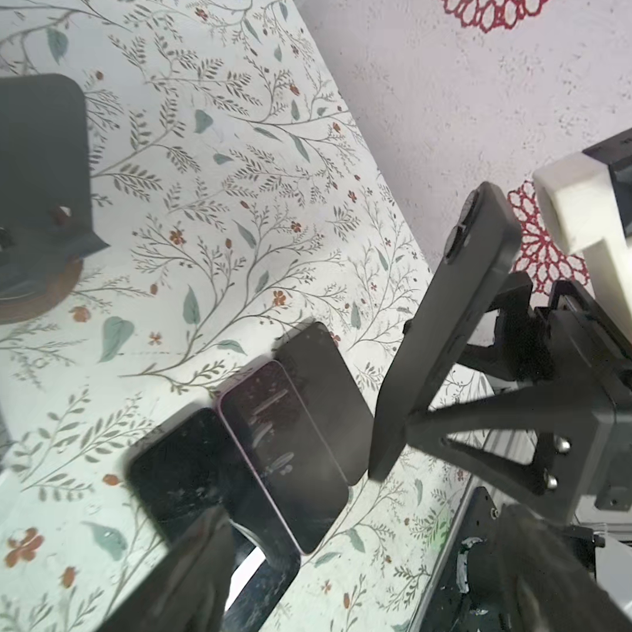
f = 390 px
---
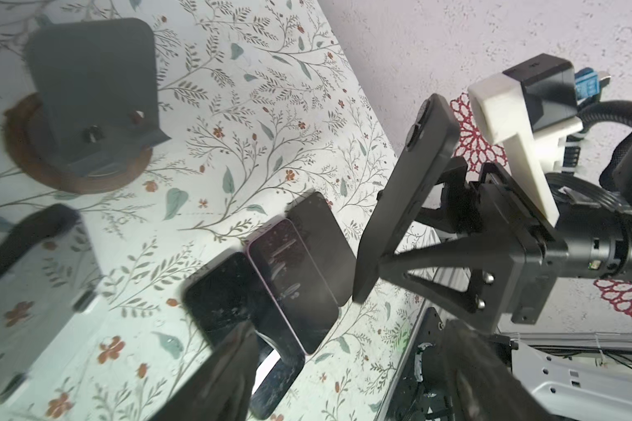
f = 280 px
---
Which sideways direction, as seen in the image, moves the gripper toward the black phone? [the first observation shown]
right
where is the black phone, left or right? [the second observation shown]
right
